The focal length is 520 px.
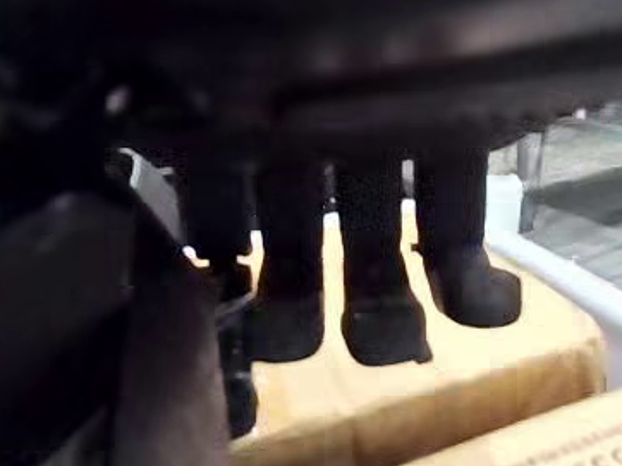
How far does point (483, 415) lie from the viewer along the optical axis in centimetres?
17.2

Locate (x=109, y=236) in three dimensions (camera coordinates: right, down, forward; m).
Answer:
(-0.025, 0.001, 0.062)

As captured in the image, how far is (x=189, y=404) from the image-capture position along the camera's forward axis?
64 mm

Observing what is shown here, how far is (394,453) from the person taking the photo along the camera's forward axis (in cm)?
16.2

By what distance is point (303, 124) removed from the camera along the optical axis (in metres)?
0.064

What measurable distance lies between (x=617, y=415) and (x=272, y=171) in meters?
0.138

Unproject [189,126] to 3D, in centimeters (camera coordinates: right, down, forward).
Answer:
(-1.5, -1.3, 6.4)

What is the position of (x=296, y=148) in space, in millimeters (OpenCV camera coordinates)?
(-2, -11, 70)

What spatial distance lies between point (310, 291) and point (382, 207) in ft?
0.073

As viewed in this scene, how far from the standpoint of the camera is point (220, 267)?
0.103 m

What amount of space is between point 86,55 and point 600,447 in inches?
6.50

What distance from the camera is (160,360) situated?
0.065 metres

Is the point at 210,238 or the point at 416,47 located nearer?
the point at 416,47

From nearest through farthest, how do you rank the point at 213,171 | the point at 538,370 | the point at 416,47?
the point at 416,47 → the point at 213,171 → the point at 538,370

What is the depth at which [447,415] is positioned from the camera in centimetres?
16.8

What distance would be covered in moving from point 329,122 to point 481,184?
53mm

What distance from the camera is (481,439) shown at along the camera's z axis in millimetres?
157

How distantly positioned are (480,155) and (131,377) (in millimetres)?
74

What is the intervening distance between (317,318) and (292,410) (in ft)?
0.223

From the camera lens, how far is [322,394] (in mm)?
165

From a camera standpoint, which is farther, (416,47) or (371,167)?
(371,167)

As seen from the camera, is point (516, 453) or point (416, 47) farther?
point (516, 453)

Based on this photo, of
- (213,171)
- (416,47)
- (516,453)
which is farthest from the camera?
(516,453)
